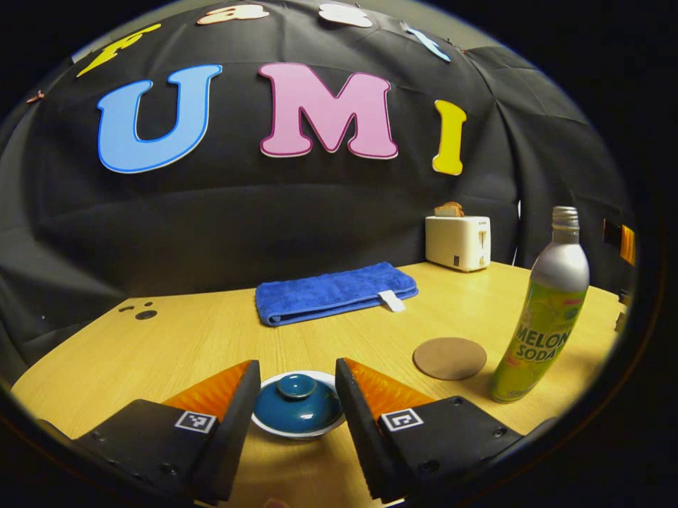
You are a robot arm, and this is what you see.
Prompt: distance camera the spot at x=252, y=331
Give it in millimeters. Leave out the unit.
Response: 316

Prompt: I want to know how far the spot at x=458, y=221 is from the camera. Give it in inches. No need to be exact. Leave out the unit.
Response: 22

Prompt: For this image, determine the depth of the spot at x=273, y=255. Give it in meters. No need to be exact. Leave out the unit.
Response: 0.54

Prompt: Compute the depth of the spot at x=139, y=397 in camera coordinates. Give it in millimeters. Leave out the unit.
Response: 115

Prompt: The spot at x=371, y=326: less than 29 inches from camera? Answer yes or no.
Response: Yes

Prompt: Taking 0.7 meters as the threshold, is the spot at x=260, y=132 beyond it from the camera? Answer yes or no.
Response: No

